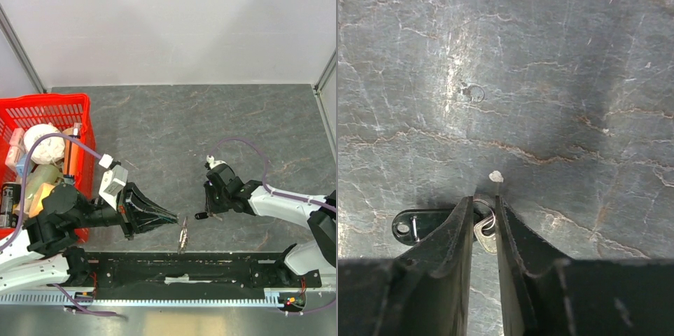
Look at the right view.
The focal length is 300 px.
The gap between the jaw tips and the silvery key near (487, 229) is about 18 mm.
